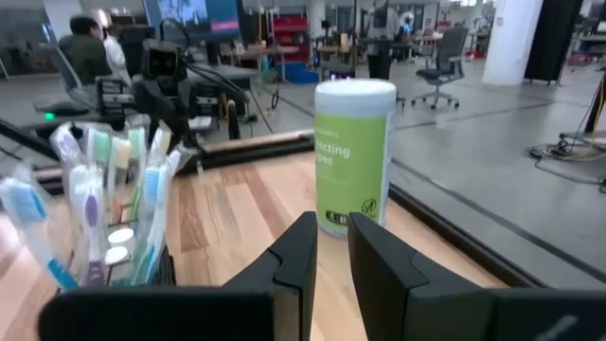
Straight-line range from the fingertips to the toothbrush at (x=120, y=145): 26.8 centimetres.
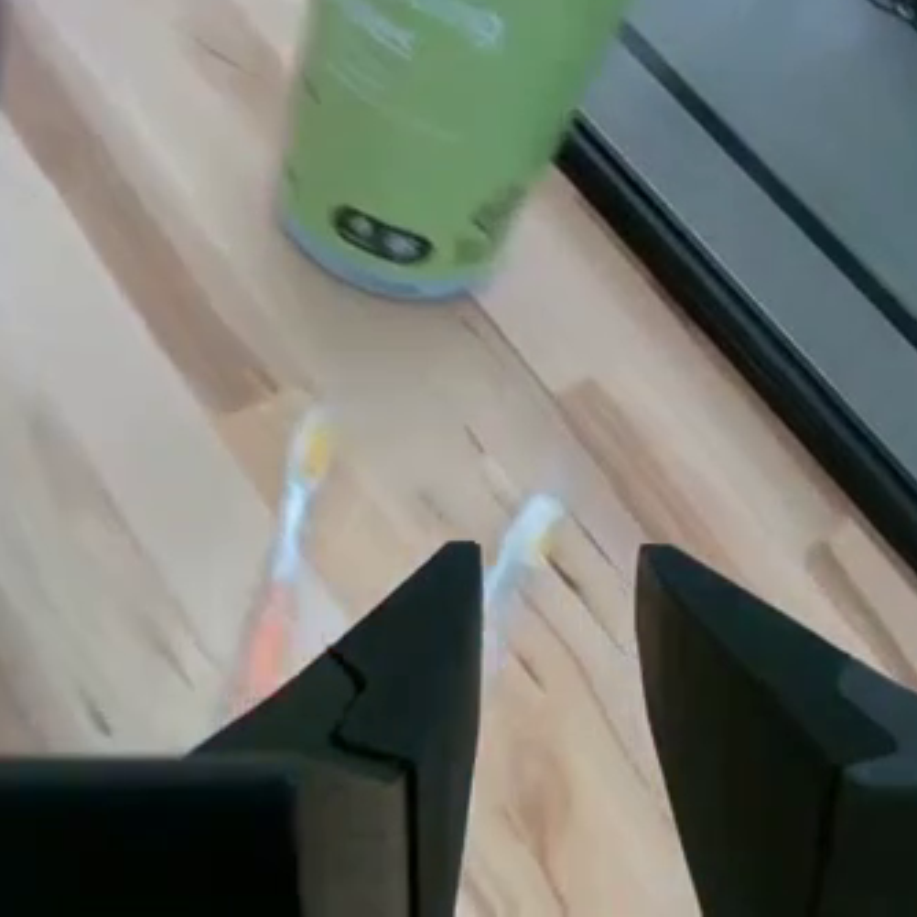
Straight-line range from the fingertips to the pale green bottle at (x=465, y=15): 21.2 centimetres.
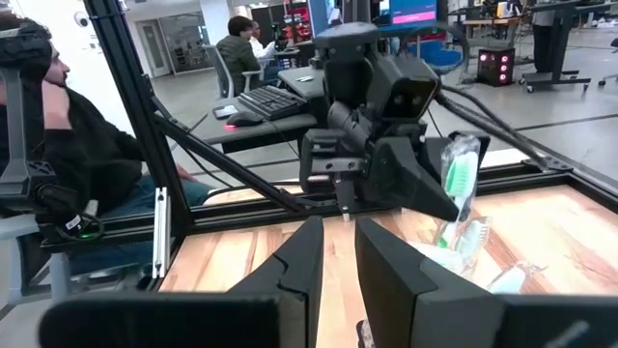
Straight-line range from the fingertips to the toothbrush at (x=464, y=165): 13.2 centimetres.
